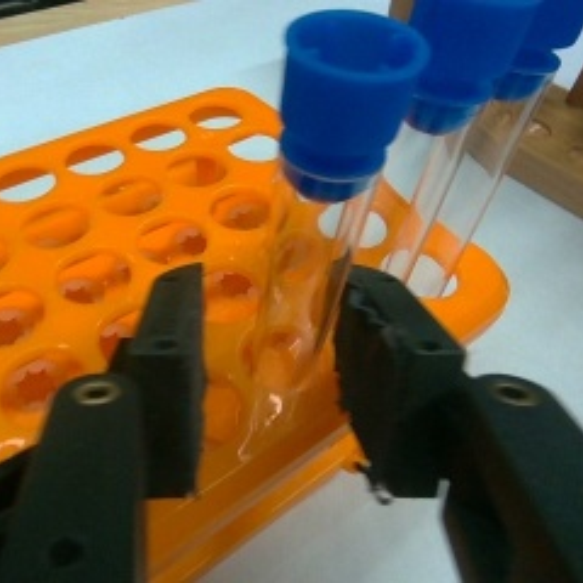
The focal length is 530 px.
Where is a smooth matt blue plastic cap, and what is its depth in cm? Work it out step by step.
Position in the image: (358, 54)
Opposite edges: (283, 99), (404, 110)
Apparent size = sqrt((404 - 283)^2 + (110 - 99)^2) = 121 px
True size: about 1.4 cm
Depth = focal length * true size / apparent size = 530 * 1.4 / 121 = 6.1 cm
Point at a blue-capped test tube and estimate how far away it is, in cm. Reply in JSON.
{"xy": [504, 120], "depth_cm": 9.6}
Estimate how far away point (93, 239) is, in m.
0.137
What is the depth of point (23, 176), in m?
0.157
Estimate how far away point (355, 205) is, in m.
0.070
